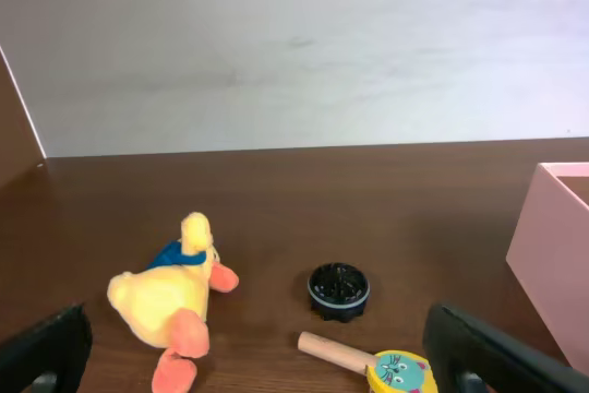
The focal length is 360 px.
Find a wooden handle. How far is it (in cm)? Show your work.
Location: (341, 355)
Endpoints: (299, 340), (373, 366)
Apparent size = sqrt((373 - 299)^2 + (366 - 340)^2) = 78 px
Real size: about 5.7 cm
Depth = focal length * real size / apparent size = 360 * 5.7 / 78 = 26.3 cm
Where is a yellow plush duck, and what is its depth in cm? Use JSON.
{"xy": [157, 296], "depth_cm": 26.7}
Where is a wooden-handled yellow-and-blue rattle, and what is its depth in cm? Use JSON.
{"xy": [397, 371], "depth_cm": 23.8}
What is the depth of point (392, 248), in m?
0.372
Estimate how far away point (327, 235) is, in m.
0.404
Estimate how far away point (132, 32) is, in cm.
56.9
